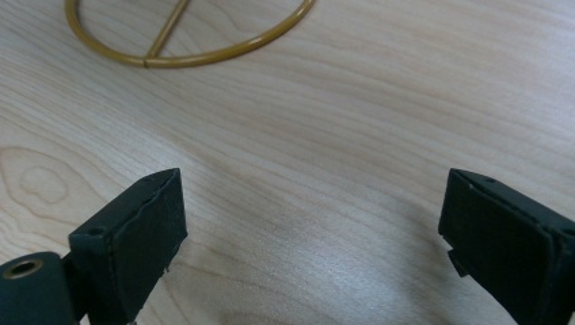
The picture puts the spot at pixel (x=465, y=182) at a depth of 7.7 cm.
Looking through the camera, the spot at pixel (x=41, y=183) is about 12.2 cm away.
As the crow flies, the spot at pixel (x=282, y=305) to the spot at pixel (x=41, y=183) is 11.1 cm.
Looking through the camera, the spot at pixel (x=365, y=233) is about 10.6 cm away.
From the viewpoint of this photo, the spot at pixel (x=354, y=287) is 9.8 cm away.
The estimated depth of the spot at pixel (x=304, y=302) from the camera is 9.6 cm.
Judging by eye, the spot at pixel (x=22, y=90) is 15.0 cm from the camera.
